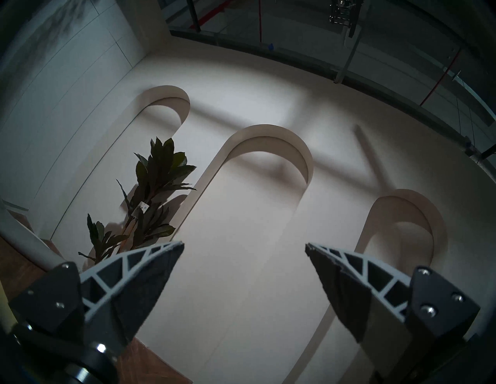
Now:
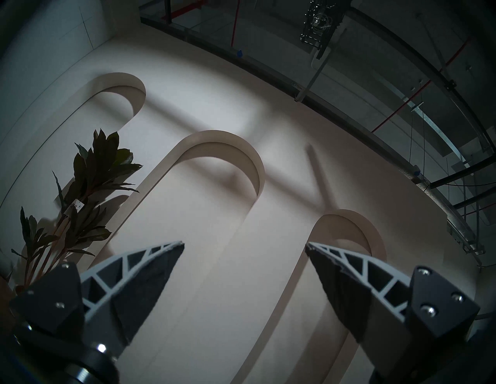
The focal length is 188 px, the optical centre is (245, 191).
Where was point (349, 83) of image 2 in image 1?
[387, 57]
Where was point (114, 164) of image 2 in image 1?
[172, 167]
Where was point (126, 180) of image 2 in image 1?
[183, 181]
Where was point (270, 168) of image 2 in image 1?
[318, 154]
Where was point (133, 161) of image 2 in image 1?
[188, 163]
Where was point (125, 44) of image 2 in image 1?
[161, 58]
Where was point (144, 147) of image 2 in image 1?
[195, 150]
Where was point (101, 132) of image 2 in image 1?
[157, 140]
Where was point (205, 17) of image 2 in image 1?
[229, 19]
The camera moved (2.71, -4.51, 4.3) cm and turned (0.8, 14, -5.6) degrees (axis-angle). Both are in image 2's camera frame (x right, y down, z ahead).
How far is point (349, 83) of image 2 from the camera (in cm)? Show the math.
Match in image 1: (387, 57)
Lens distortion: too large to triangulate
Depth ≈ 329.7 cm
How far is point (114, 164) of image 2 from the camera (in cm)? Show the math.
Match in image 1: (172, 167)
Lens distortion: too large to triangulate
Depth ≈ 112.6 cm
